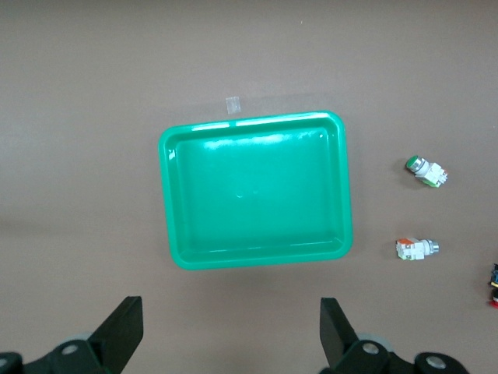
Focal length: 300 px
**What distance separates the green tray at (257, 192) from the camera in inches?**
22.3 inches

